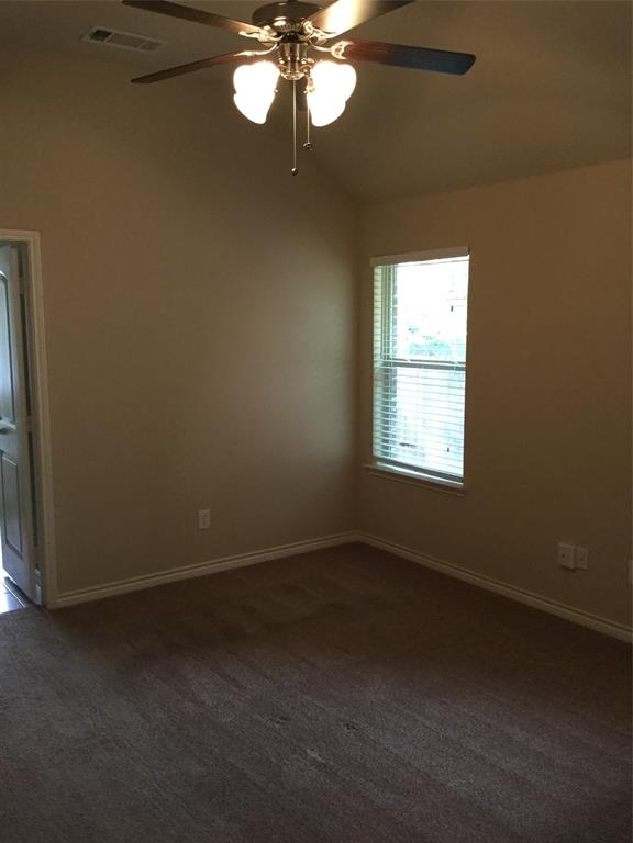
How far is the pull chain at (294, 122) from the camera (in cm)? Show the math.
Opposite edges: (294, 80), (294, 175)
Actual span ≈ 33.6 cm
Span in the image = 175 - 80 = 95 px
Focal length ≈ 760 px
Depth = focal length * actual span / span in the image = 760 * 33.6 / 95 = 268.8 cm
